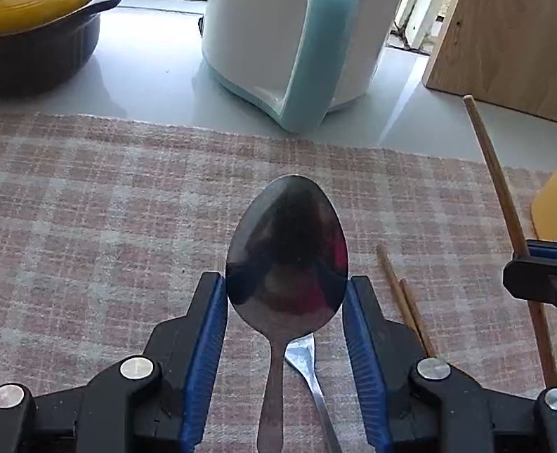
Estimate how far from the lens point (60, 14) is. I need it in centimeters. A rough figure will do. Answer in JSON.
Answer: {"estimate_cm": 28}
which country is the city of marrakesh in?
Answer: marrakesh is in morocco.
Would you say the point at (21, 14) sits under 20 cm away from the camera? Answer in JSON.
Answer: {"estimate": false}
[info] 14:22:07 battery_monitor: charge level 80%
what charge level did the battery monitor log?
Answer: 80%
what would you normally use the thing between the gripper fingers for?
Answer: scooping or eating food
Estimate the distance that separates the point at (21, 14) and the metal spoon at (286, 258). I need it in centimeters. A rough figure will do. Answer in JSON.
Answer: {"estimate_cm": 29}
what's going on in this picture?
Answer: a gripper with blue fingers is holding a shiny dark spoon over a checked cloth, with thin wooden sticks, a dark pot and a white container with a teal handle around it.
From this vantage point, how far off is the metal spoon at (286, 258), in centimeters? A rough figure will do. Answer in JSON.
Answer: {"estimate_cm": 11}
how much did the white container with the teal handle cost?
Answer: can't tell from the photo
